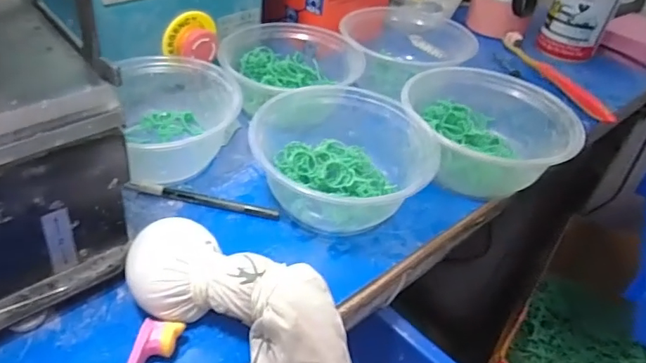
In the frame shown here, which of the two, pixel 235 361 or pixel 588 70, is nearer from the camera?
pixel 235 361

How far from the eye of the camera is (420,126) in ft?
1.297

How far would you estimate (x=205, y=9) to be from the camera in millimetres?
457

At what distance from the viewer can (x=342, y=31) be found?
1.688 ft

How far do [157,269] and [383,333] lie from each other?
0.658 feet

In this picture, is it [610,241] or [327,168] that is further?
[610,241]

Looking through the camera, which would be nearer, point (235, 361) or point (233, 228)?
point (235, 361)

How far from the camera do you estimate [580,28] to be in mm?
621

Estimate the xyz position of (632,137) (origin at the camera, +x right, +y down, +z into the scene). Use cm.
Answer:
(41.1, -6.3, 75.3)

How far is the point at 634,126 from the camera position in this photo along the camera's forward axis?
748 millimetres

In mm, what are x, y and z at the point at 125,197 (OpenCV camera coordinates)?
(-157, 13, 378)

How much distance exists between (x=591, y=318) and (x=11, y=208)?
0.658 m

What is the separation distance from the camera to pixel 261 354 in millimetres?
297

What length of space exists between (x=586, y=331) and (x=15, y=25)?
0.681m

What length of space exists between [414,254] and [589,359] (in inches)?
14.45

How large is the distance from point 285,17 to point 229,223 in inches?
12.22

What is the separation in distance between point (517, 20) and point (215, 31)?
15.19 inches

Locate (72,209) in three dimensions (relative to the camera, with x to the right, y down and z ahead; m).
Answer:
(-0.150, 0.017, 0.281)

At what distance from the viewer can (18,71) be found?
0.230m

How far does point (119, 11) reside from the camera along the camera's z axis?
0.393 m

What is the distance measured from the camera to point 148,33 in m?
0.429

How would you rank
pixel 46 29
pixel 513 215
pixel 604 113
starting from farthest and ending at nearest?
pixel 513 215, pixel 604 113, pixel 46 29

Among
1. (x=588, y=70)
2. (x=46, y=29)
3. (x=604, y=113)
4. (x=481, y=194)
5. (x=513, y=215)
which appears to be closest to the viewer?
(x=46, y=29)
